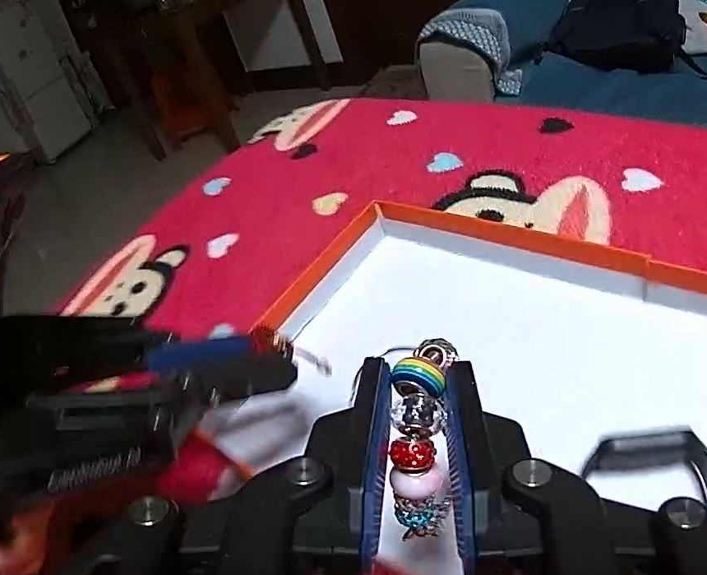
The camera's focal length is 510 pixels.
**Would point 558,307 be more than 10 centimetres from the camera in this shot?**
Yes.

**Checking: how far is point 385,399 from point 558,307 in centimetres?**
Approx. 18.4 centimetres.

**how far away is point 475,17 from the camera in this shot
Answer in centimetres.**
Approx. 116.1 centimetres.

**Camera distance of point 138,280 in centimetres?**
Approx. 44.2 centimetres.

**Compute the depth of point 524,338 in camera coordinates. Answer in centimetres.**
Approx. 26.0 centimetres.

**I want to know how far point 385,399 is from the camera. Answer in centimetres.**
Approx. 11.7 centimetres.

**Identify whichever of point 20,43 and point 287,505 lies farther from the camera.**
Point 20,43.

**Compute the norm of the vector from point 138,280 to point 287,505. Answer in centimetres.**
Approx. 41.2 centimetres.

